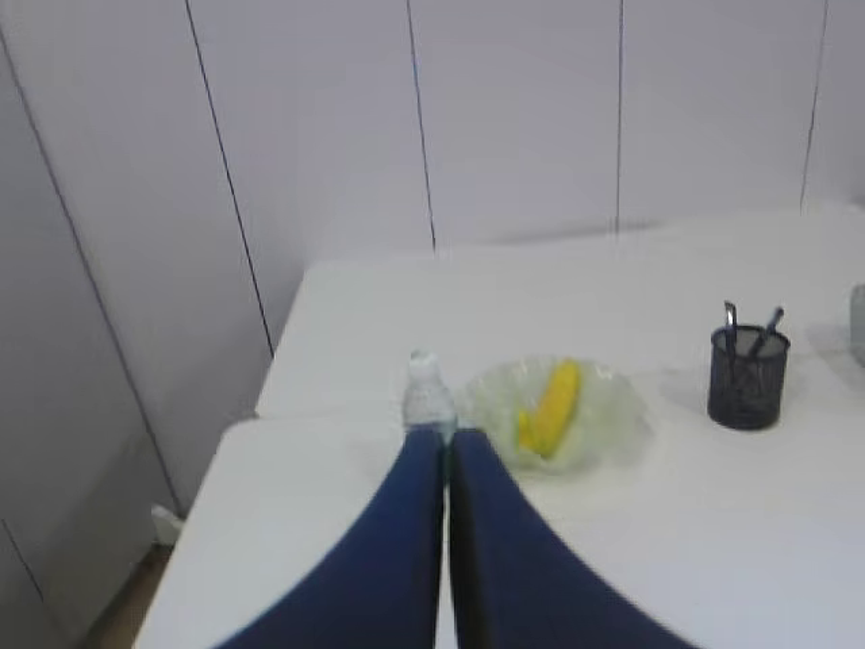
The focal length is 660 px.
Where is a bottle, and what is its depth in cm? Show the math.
Position in the image: (427, 402)
Edges: (404, 396), (450, 396)
Size in the image = 450 - 404 = 46 px
Real size ≈ 4.7 cm
Depth = focal length · real size / size in the image = 660 · 4.7 / 46 = 67.4 cm
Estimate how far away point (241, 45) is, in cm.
125.0
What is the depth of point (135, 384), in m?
1.571
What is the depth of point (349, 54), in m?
1.266
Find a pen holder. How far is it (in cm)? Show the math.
Position in the image: (746, 381)
Edges: (745, 429), (751, 325)
Size in the image = √((751 - 745)² + (429 - 325)²) = 104 px
Real size ≈ 12.5 cm
Depth = focal length · real size / size in the image = 660 · 12.5 / 104 = 79.3 cm
